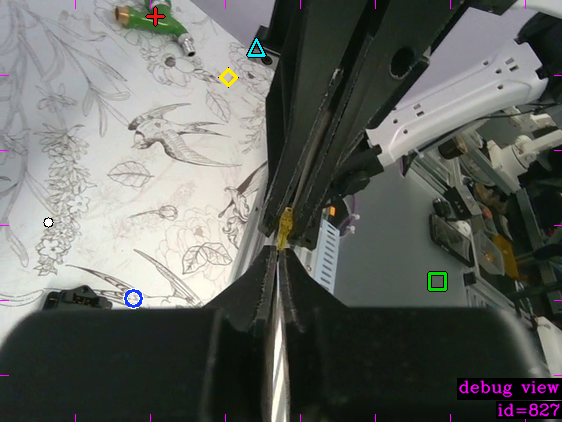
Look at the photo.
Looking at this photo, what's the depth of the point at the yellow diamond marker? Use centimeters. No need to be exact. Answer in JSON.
{"value_cm": 56}
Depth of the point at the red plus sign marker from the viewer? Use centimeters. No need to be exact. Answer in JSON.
{"value_cm": 49}
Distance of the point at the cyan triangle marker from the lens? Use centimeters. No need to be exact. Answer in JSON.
{"value_cm": 17}
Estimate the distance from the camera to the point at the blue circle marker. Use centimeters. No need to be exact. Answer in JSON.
{"value_cm": 33}
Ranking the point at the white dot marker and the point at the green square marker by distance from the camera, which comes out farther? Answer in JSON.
{"value": "point at the green square marker"}
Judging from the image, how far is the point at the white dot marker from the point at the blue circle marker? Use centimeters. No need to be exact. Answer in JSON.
{"value_cm": 10}
